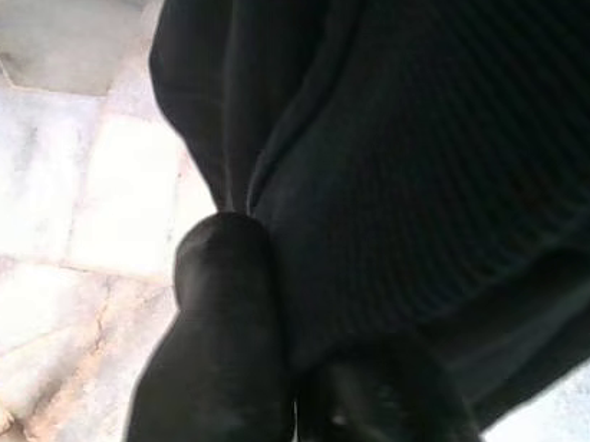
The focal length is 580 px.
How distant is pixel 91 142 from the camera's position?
2.671 feet

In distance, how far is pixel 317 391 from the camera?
0.06 metres

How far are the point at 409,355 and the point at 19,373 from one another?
74.5 centimetres

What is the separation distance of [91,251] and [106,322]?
0.10 m

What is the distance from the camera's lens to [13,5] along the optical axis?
3.019 ft

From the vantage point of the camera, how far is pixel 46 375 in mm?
691

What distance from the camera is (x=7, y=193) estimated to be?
30.90 inches

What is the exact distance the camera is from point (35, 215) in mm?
771

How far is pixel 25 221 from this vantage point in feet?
2.52

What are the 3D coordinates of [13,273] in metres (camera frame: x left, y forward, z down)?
(0.379, 0.739, 0.071)

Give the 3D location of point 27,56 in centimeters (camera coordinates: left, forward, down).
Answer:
(42.6, 87.6, -26.3)

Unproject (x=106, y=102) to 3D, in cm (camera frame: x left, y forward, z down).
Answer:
(28.3, 84.0, -17.8)

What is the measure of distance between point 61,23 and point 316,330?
3.210ft

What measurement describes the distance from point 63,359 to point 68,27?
21.08 inches

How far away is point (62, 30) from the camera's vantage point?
896 millimetres

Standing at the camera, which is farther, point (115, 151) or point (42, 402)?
point (115, 151)

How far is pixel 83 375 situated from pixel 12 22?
0.60 m

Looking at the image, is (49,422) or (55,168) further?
(55,168)

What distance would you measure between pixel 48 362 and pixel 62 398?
4.9 centimetres

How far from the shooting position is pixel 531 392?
0.13m
